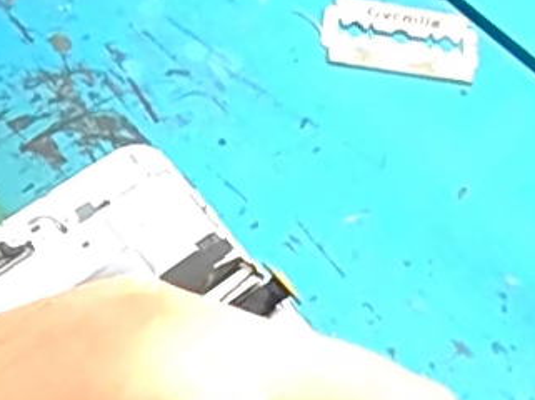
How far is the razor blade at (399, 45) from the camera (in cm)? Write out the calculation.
Opposite edges: (320, 26), (478, 52)
Real size ≈ 4.4 cm
Size in the image = √((478 - 320)² + (52 - 26)²) = 160 px
Focal length ≈ 940 px
Depth = focal length · real size / size in the image = 940 · 4.4 / 160 = 25.9 cm
